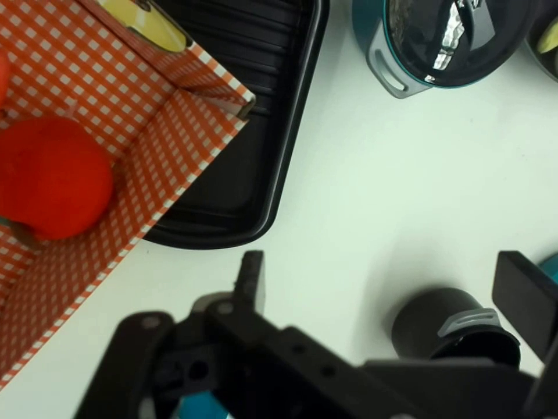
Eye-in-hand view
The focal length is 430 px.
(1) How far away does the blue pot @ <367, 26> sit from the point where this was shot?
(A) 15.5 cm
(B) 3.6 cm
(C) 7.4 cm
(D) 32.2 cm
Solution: D
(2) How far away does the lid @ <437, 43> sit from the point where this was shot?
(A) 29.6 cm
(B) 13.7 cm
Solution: A
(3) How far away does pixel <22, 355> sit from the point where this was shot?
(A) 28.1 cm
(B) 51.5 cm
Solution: A
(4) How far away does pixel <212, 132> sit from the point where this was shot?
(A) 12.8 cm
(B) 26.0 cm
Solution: B
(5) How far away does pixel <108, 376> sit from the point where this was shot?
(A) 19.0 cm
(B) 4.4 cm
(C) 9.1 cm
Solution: C
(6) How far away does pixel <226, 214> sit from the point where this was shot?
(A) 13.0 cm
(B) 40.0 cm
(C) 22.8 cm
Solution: B
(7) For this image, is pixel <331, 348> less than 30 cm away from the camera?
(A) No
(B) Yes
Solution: A
